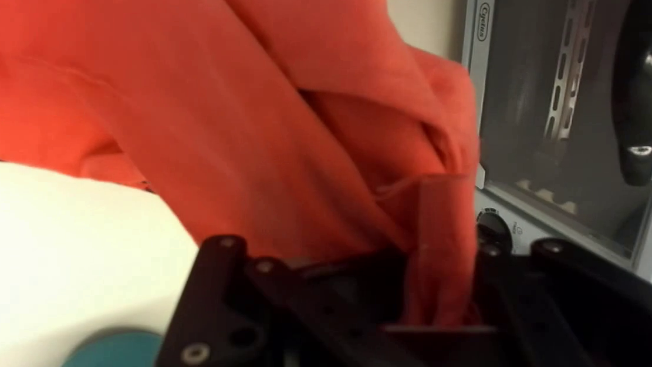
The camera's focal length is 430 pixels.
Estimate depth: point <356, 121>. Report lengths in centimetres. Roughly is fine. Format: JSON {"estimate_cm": 14}
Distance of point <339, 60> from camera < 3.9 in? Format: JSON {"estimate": false}
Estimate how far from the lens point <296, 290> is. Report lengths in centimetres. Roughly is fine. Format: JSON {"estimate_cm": 10}
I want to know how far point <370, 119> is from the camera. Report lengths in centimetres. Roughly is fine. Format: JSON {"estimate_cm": 14}
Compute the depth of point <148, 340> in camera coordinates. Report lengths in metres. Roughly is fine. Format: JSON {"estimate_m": 0.34}
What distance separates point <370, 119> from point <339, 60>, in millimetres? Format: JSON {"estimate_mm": 21}
